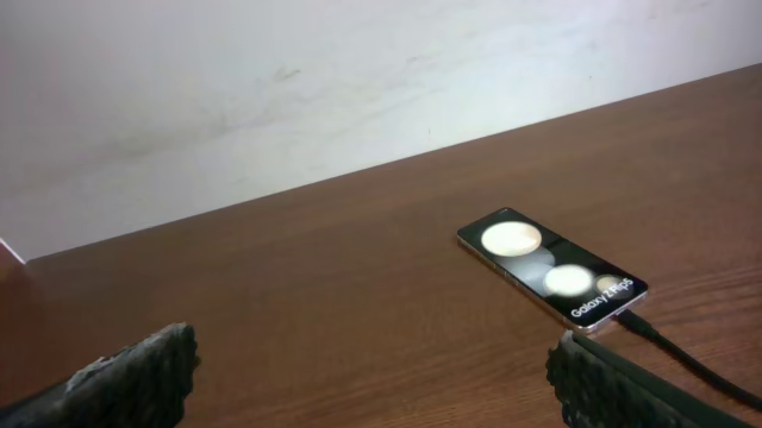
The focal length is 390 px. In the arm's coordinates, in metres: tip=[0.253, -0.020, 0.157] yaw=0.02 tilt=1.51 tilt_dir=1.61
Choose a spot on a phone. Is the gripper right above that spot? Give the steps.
Phone: at (573, 283)
Spot straight below the gripper: below the picture
Gap right in the picture ≈ 0.120 m
Gap up in the picture ≈ 0.179 m
Picture right, in the arm's axes = (cos(yaw), sin(yaw)) = (cos(0.02), sin(0.02)) = (1.000, 0.020)
Picture up, in the arm's axes = (-sin(yaw), cos(yaw)) = (-0.020, 1.000)
Move = gap right × picture right + gap up × picture up = 0.120 × (1.000, 0.020) + 0.179 × (-0.020, 1.000) = (0.116, 0.181) m
New position = tip + move = (0.253, -0.020) + (0.116, 0.181) = (0.369, 0.161) m
Length of the move = √(0.116² + 0.181²) = 0.215 m
Lined up (within 0.02 m)? 0.215 ≥ 0.02, so no
